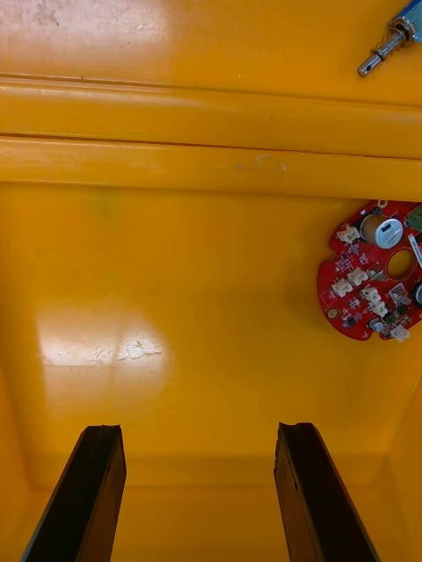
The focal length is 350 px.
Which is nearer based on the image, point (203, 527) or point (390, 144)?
point (390, 144)

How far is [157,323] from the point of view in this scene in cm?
22.5

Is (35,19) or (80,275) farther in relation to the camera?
(80,275)

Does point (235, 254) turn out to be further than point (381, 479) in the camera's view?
No

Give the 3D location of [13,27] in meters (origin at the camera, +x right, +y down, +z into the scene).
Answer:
(-0.085, -0.111, 0.154)

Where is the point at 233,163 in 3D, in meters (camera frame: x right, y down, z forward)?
(0.011, -0.038, 0.122)

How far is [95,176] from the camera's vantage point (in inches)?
4.83

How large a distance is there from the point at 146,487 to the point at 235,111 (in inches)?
12.14

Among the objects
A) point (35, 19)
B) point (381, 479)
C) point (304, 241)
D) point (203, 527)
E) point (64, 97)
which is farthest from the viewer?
point (381, 479)

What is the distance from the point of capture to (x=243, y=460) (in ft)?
0.94

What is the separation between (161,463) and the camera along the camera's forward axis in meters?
0.28

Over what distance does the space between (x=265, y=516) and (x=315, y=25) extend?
13.57 inches

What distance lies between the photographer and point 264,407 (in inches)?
10.30

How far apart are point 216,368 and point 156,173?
0.525ft

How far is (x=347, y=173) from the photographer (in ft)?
0.41

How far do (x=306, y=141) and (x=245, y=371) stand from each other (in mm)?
171

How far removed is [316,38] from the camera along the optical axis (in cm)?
16.1

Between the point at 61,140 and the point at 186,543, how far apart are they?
0.990 feet

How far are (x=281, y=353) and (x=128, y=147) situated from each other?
0.18 m

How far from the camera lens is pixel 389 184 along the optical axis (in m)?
0.13

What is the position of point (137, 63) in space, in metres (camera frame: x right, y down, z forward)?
(-0.031, -0.099, 0.162)

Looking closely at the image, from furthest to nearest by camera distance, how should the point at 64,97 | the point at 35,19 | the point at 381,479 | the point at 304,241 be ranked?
the point at 381,479
the point at 304,241
the point at 35,19
the point at 64,97

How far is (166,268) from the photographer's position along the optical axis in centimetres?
20.8
